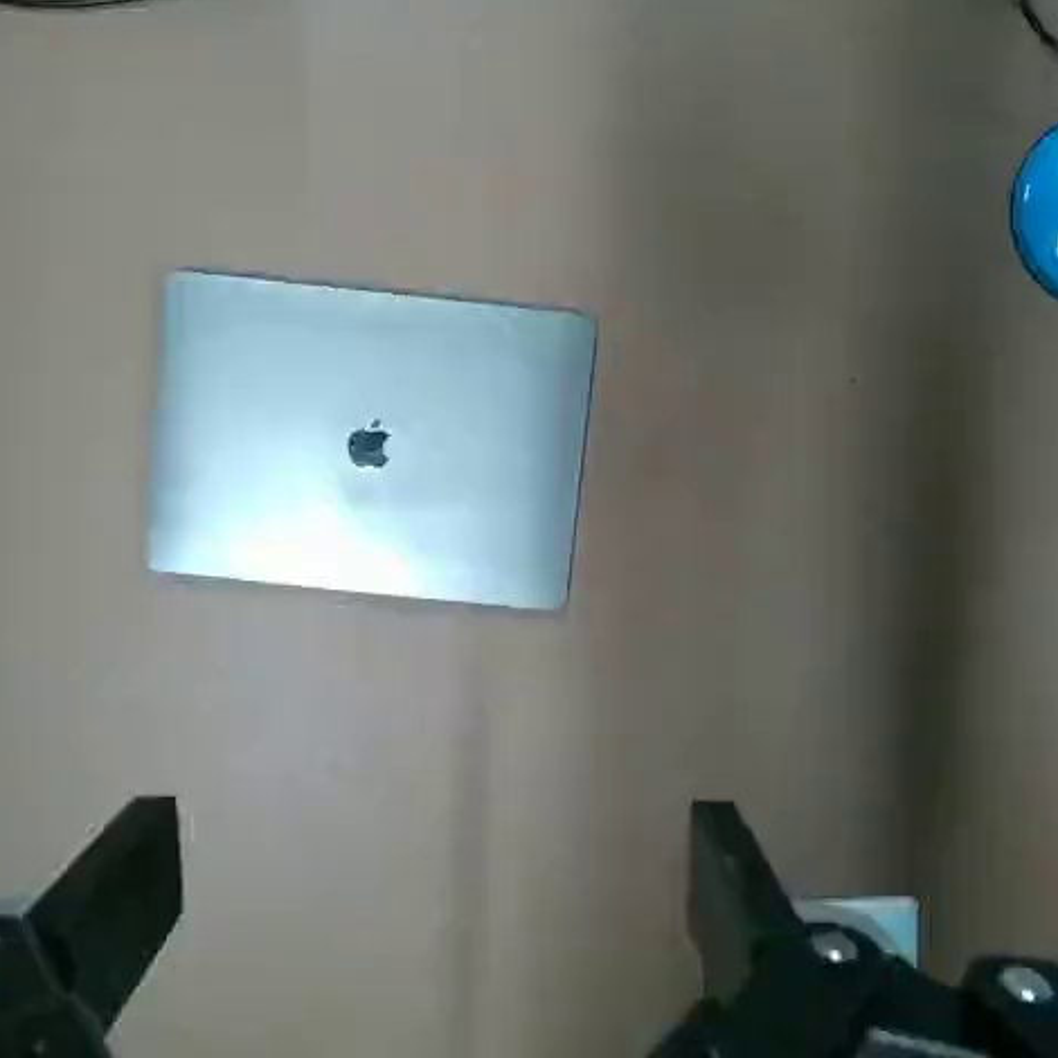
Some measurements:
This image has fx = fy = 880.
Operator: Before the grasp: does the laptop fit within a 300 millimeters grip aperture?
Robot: yes
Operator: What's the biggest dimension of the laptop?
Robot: 305 millimeters
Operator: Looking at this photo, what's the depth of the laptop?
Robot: 625 millimeters
